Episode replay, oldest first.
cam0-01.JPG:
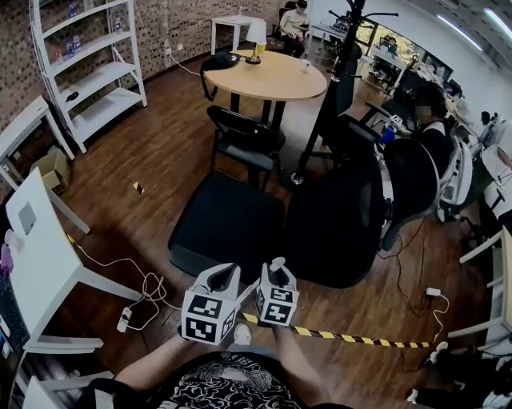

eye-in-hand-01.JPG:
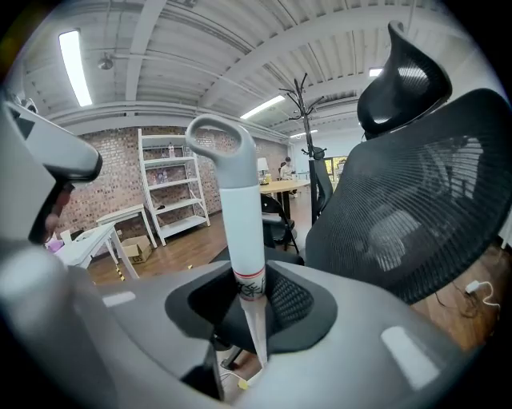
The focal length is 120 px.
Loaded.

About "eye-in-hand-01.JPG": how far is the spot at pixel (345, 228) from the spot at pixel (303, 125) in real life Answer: 17.9 feet
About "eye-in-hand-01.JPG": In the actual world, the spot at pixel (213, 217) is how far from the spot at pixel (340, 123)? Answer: 19.0 feet
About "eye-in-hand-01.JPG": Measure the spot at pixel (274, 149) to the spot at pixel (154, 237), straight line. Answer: 17.6 feet
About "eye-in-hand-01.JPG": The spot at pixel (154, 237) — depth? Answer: 6.7 feet
